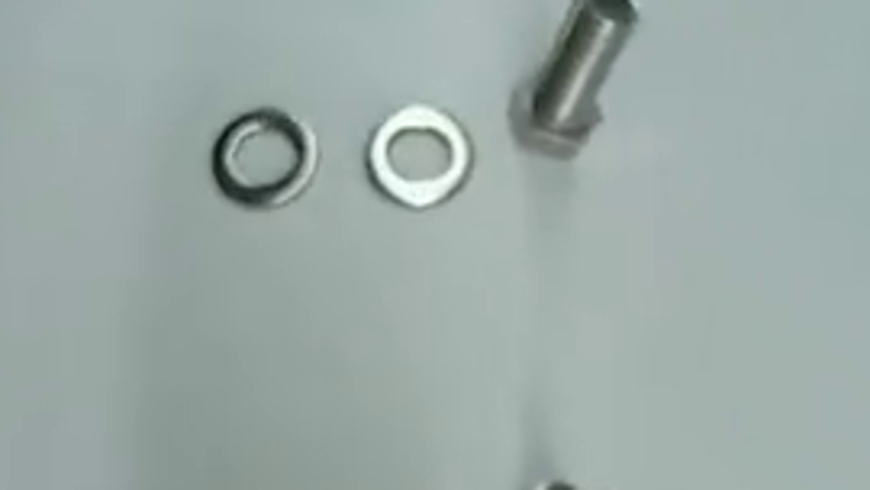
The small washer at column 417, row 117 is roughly 3.4 cm across.
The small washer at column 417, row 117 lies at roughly 22.6 cm from the camera.
